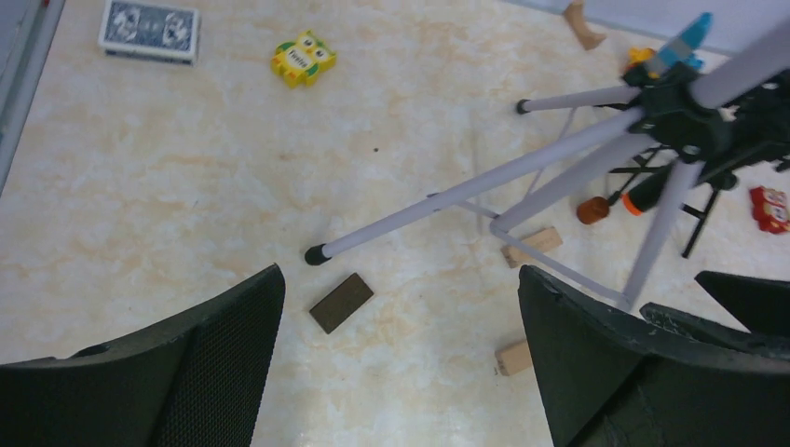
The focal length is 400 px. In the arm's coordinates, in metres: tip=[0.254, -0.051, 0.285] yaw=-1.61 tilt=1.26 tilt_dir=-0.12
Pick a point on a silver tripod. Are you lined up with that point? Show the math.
Silver tripod: at (761, 60)
Spot straight below the gripper: (328, 342)
Error right in the picture ≈ 0.171 m
Error up in the picture ≈ 0.110 m
Picture right, in the arm's axes = (cos(yaw), sin(yaw)) = (cos(-1.61), sin(-1.61)) = (-0.039, -0.999)
Picture up, in the arm's axes = (-sin(yaw), cos(yaw)) = (0.999, -0.039)
Move = error right * picture right + error up * picture up = 0.171 * (-0.039, -0.999) + 0.110 * (0.999, -0.039) = (0.103, -0.175) m
New position = tip + move = (0.254, -0.051) + (0.103, -0.175) = (0.357, -0.226) m
Length of the move = sqrt(0.103^2 + (-0.175)^2) = 0.203 m
Lined up (within 0.02 m)? 0.203 >= 0.02, so no
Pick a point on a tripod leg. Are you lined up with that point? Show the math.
Tripod leg: at (684, 174)
Spot straight below the gripper: (328, 342)
Error right in the picture ≈ 0.192 m
Error up in the picture ≈ 0.086 m
Picture right, in the arm's axes = (cos(yaw), sin(yaw)) = (cos(-1.61), sin(-1.61)) = (-0.039, -0.999)
Picture up, in the arm's axes = (-sin(yaw), cos(yaw)) = (0.999, -0.039)
Move = error right * picture right + error up * picture up = 0.192 * (-0.039, -0.999) + 0.086 * (0.999, -0.039) = (0.078, -0.195) m
New position = tip + move = (0.254, -0.051) + (0.078, -0.195) = (0.332, -0.246) m
Length of the move = sqrt(0.078^2 + (-0.195)^2) = 0.210 m
Lined up (within 0.02 m)? 0.210 >= 0.02, so no
